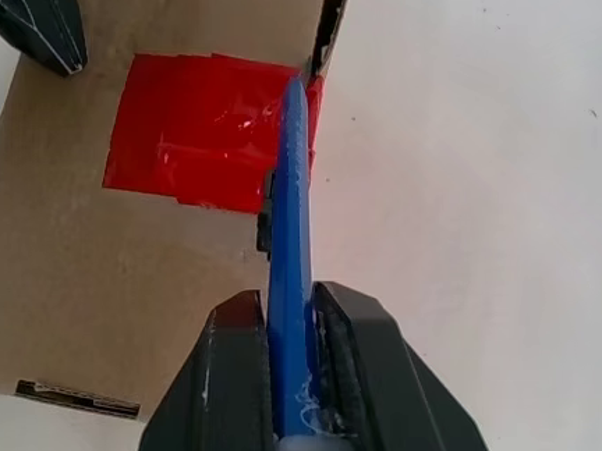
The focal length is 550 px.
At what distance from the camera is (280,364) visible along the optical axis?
0.072 meters

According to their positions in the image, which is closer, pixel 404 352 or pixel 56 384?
pixel 404 352

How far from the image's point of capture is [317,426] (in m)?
0.065

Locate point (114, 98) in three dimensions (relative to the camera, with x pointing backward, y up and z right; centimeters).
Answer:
(-14.9, 3.5, -5.1)

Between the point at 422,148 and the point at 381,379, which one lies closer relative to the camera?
the point at 381,379

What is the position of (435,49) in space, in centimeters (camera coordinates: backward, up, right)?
(-24.4, 7.5, 5.7)

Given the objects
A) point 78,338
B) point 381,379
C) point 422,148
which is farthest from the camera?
point 422,148

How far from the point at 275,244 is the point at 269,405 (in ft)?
0.118

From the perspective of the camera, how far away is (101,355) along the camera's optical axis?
0.125 meters

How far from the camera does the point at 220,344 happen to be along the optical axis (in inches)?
2.78

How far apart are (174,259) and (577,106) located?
19.4 cm

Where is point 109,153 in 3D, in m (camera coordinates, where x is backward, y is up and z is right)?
(-0.143, 0.019, -0.051)

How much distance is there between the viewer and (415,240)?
22.0 cm

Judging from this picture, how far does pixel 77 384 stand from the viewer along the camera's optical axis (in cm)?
12.3

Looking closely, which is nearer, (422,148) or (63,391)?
(63,391)

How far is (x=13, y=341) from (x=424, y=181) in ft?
0.533

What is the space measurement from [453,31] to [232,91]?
137mm

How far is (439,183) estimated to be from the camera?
0.227 metres

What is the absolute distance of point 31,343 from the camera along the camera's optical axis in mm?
124

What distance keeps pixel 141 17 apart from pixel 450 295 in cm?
14.7

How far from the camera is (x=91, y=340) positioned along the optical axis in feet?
0.413

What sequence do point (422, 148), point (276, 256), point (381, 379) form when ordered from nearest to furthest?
point (381, 379)
point (276, 256)
point (422, 148)
